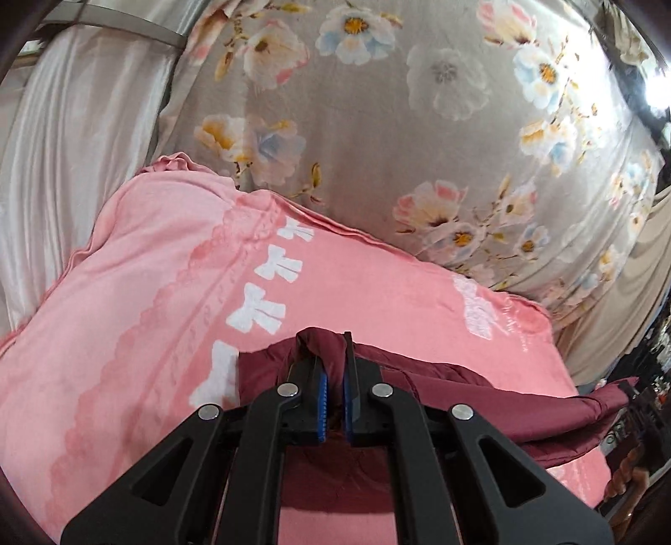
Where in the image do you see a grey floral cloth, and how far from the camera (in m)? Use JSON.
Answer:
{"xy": [399, 126], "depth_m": 0.507}

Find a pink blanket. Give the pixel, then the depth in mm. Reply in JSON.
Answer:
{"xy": [147, 302], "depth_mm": 336}

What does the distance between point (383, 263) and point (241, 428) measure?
654 millimetres

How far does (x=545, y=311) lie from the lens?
0.834m

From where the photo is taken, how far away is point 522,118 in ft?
1.459

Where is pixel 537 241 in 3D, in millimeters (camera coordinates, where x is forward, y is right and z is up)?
(714, 732, 110)

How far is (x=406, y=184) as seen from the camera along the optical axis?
601mm

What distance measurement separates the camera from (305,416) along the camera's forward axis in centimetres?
6.9

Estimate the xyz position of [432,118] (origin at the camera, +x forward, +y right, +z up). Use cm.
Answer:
(48.2, 22.1, 34.9)

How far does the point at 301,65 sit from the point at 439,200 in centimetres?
47.9

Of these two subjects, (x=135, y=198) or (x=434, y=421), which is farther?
(x=135, y=198)

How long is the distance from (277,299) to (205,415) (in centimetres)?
42.1

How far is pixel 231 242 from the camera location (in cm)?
50.5

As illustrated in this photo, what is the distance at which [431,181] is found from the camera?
587mm

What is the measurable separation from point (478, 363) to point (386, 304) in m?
0.278

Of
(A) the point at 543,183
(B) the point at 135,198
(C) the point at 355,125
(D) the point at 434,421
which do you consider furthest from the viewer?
(A) the point at 543,183

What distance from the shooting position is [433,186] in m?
0.595

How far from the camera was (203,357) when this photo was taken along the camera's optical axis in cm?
31.3

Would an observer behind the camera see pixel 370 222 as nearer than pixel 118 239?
No
